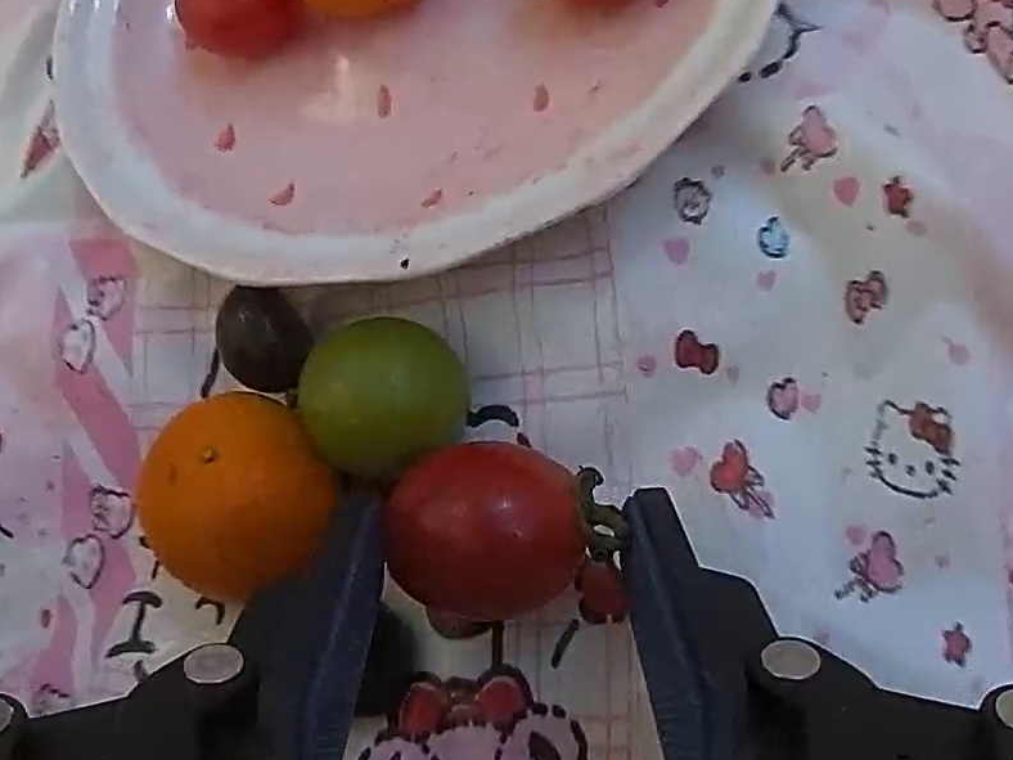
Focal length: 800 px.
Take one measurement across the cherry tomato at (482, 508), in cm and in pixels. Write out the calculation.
True size ≈ 3.1 cm
Opposite edges: (475, 441), (496, 624)
Size in the image = √((496 − 475)² + (624 − 441)²) = 184 px
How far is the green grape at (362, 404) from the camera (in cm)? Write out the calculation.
True size ≈ 3.2 cm
Opposite edges: (310, 439), (450, 348)
Size in the image = √((450 − 310)² + (439 − 348)²) = 167 px
Depth = focal length × true size / size in the image = 800 × 3.2 / 167 = 15.3 cm
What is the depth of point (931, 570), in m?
0.12
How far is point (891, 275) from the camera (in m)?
0.14
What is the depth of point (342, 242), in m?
0.16
